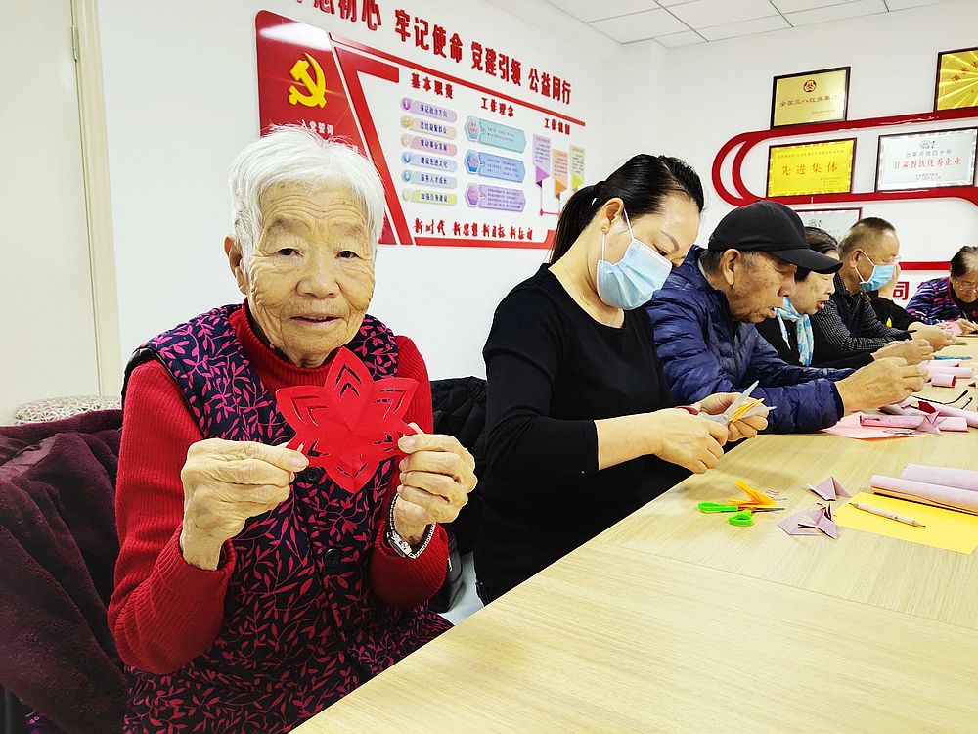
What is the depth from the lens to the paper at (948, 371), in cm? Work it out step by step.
Edge pixels: (928, 370), (974, 373)
True size across the view ≈ 13.8 cm
Size in the image = √((974 − 928)² + (373 − 370)²) = 46 px
Focal length ≈ 820 px
Distance = focal length × true size / size in the image = 820 × 13.8 / 46 = 246.0 cm
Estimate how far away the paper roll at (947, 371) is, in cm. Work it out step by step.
Edge pixels: (928, 370), (974, 373)
True size across the view ≈ 13.8 cm
Size in the image = √((974 − 928)² + (373 − 370)²) = 46 px
Distance = focal length × true size / size in the image = 820 × 13.8 / 46 = 246.0 cm
